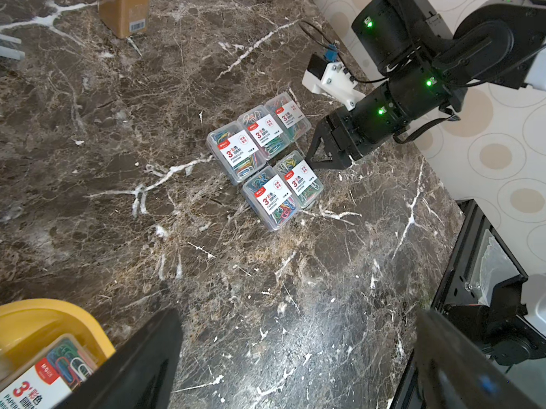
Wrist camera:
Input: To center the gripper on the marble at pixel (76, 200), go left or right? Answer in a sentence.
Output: With respect to the fingers, the marble at pixel (76, 200) is located on the left.
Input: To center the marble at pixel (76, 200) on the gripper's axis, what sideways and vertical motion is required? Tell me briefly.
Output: Move 215 mm left and 59 mm down.
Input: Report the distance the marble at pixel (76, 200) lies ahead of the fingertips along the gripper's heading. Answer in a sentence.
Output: In the gripper's forward direction, the gap from the tips to the marble at pixel (76, 200) measures 164 mm.
